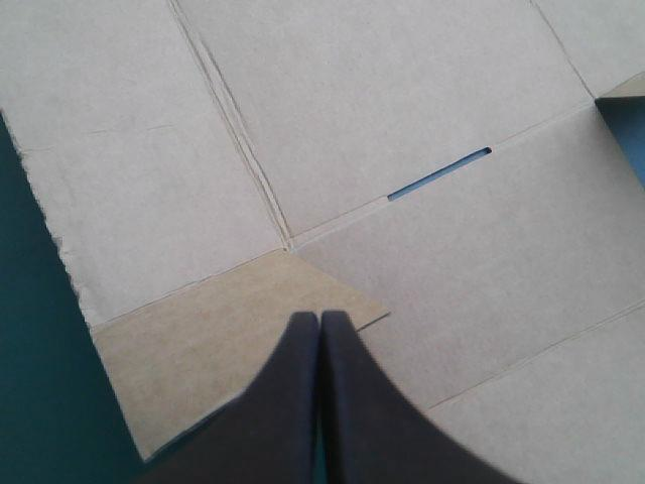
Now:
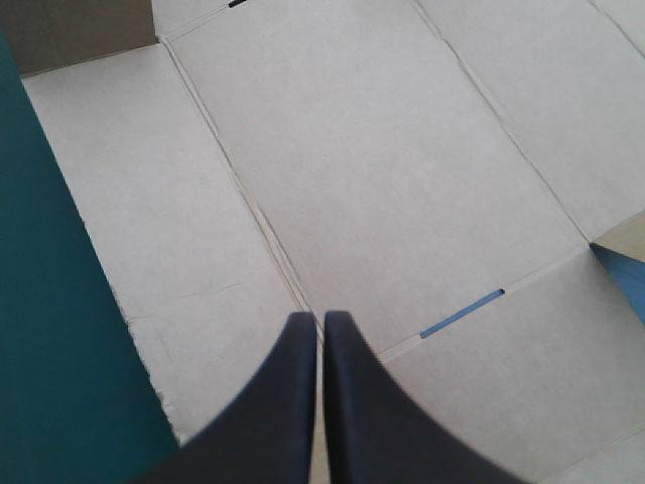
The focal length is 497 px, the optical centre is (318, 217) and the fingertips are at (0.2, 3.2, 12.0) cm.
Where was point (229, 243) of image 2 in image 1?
[161, 76]
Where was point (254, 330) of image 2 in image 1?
[186, 179]
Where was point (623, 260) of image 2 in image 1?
[633, 120]
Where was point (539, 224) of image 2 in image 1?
[539, 75]
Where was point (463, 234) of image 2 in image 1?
[447, 83]
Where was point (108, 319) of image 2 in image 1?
out of view
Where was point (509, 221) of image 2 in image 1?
[504, 70]
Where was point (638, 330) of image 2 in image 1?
[639, 198]
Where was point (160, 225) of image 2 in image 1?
[72, 45]
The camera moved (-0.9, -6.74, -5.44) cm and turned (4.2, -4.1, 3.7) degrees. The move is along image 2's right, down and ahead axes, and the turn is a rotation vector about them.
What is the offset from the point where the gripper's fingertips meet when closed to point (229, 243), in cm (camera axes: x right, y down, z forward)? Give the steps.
In image 1: (161, 76)
Lens distortion: small
Corrected for the turn = (161, 76) rotated by (-4.2, 4.1, -3.7) degrees = (194, 126)
Disparity in y = 126 - 243 = -117 px
Pixels from centre = 126 - 217 = -91 px
Depth = (focal length * move down - pixels from centre * move ahead) / disparity = (497 * (-6.74) - (-91) * (-5.44)) / (-117) = (-3349.78 - 495.04) / (-117) = -3844.82 / (-117) = 32.9 cm
Right of the camera = (x - centre x) * depth / focal length = (229 - 318) * 32.9 / 497 = -5.9 cm
Down from the camera = (y - centre y) * depth / focal length = (243 - 217) * 32.9 / 497 = 1.7 cm
From the fingertips = (right, down, depth) - fingertips = (-5.9, 1.7, 32.9) - (0.2, 3.2, 12.0) = (-6.1, -1.5, 20.9) cm
Would closing now pinch that exact spot? no
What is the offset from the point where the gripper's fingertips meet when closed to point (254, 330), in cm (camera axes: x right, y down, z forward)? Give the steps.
In image 1: (186, 179)
Lens distortion: small
Corrected for the turn = (186, 179) rotated by (-4.2, 4.1, -3.7) degrees = (223, 223)
Disparity in y = 223 - 330 = -107 px
Pixels from centre = 223 - 217 = 6 px
Depth = (focal length * move down - pixels from centre * move ahead) / disparity = (497 * (-6.74) - 6 * (-5.44)) / (-107) = (-3349.78 - (-32.64)) / (-107) = -3317.14 / (-107) = 31.0 cm
Right of the camera = (x - centre x) * depth / focal length = (254 - 318) * 31.0 / 497 = -4.0 cm
Down from the camera = (y - centre y) * depth / focal length = (330 - 217) * 31.0 / 497 = 7.0 cm
From the fingertips = (right, down, depth) - fingertips = (-4.0, 7.0, 31.0) - (0.2, 3.2, 12.0) = (-4.2, 3.8, 19.0) cm
Would closing now pinch that exact spot? no
